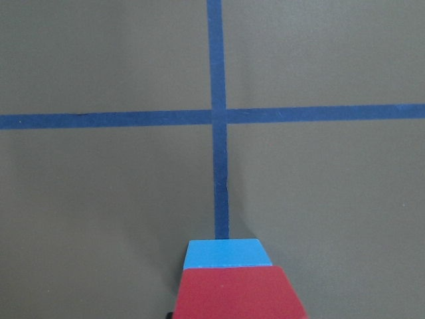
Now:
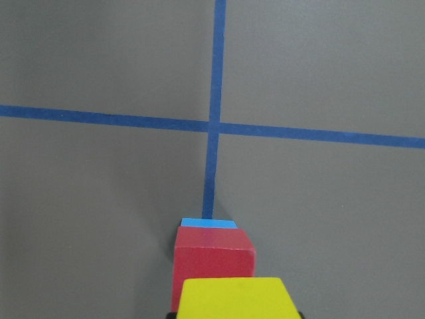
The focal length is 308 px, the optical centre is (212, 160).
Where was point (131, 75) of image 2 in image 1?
[104, 59]
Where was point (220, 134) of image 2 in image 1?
[228, 125]
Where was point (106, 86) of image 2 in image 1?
[73, 77]
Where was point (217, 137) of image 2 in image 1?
[225, 129]
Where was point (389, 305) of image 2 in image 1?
out of view
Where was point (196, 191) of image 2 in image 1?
[204, 204]
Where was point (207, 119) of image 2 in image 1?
[209, 106]
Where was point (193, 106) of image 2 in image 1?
[189, 91]
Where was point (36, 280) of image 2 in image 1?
out of view
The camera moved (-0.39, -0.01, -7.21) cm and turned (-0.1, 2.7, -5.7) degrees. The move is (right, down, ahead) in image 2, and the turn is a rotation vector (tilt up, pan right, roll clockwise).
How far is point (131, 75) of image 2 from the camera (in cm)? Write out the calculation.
Same point in image 1: (104, 59)
Lens distortion: small
With the camera's turn undone = (104, 59) rotated by (0.1, -2.7, 5.7) degrees = (98, 46)
Parallax in x = 98 - 131 = -33 px
Pixels from centre = 98 - 212 = -114 px
Depth = (focal length × move right - pixels from centre × move ahead) / parallax = (308 × (-0.39) - (-114) × (-7.21)) / (-33) = (-120.12 - 821.94) / (-33) = -942.06 / (-33) = 28.5 cm
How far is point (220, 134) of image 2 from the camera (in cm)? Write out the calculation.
Same point in image 1: (228, 125)
Lens distortion: small
With the camera's turn undone = (228, 125) rotated by (0.1, -2.7, 5.7) degrees = (217, 126)
Parallax in y = 126 - 134 = -8 px, too small to triangulate
Estimated depth ≈ 28.5 cm
